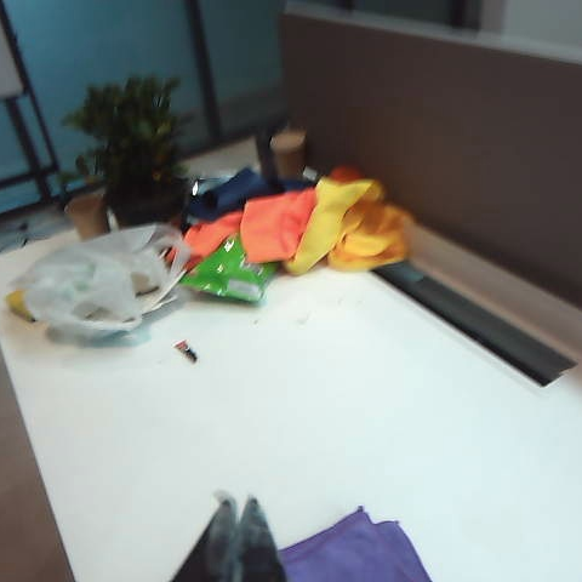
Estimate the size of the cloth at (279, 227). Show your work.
Real size ≈ 11.6 cm
Opposite edges: (242, 235), (307, 221)
Apparent size = √((307 − 242)² + (235 − 221)²) = 66 px
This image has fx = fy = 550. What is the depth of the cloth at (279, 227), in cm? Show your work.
Depth = focal length × real size ÷ apparent size = 550 × 11.6 ÷ 66 = 96.7 cm
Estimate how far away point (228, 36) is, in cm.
297.1
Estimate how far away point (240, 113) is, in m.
3.196
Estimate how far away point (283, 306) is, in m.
0.877
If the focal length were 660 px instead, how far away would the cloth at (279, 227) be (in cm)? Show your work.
Depth = focal length × real size ÷ apparent size = 660 × 11.6 ÷ 66 = 116.0 cm
